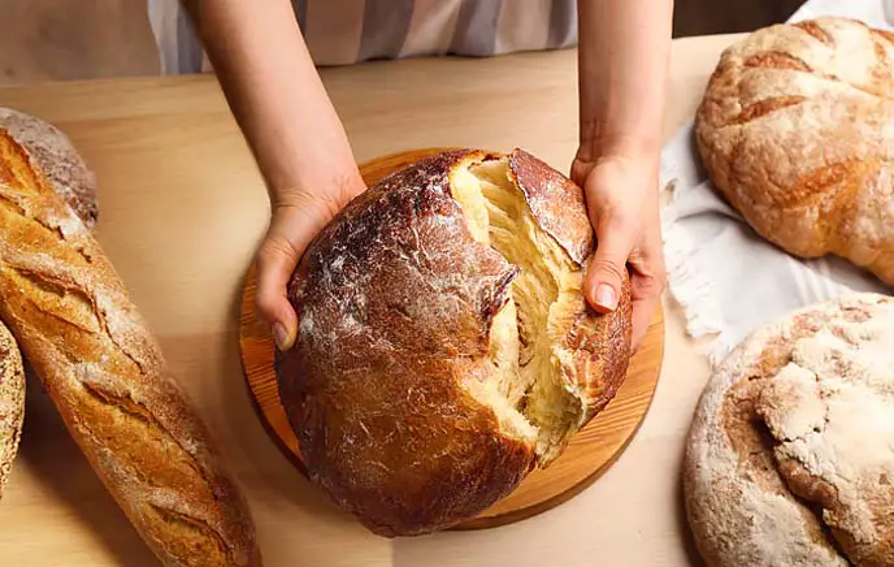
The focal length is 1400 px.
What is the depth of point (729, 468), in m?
0.994
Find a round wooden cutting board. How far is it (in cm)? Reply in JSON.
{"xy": [536, 484], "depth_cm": 101.7}
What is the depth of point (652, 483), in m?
1.046
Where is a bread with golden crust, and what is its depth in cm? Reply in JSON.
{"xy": [448, 340], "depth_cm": 85.1}
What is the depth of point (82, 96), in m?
1.185
